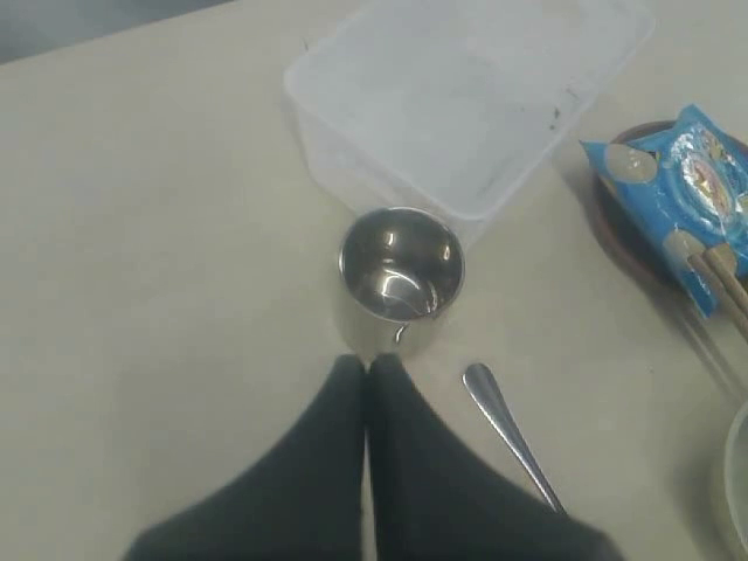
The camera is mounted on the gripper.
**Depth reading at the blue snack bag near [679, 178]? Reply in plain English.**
From where the picture was taken, the blue snack bag near [679, 178] is about 36.9 centimetres away.

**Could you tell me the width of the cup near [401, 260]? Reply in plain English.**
The span of the cup near [401, 260] from edge to edge is 6.1 centimetres.

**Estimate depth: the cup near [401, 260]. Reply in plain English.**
The estimated depth of the cup near [401, 260] from the camera is 33.1 centimetres.

